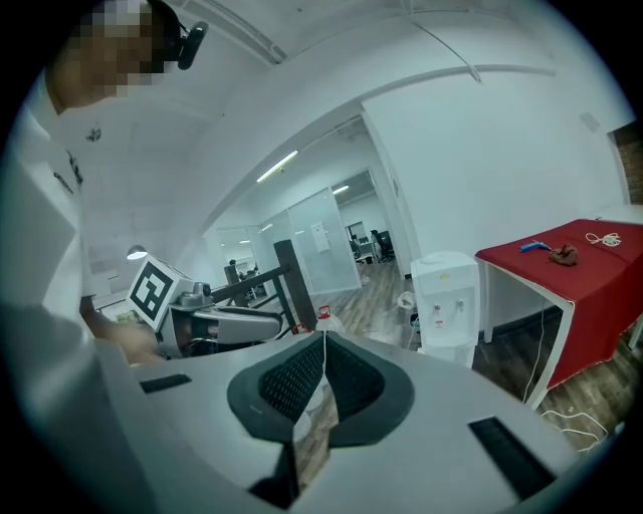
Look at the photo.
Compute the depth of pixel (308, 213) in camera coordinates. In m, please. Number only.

3.54

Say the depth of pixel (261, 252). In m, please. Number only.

4.28

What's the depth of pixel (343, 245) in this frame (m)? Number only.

3.34

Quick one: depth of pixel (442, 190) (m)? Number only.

0.81

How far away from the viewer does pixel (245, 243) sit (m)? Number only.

4.18

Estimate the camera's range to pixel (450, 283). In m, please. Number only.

0.53

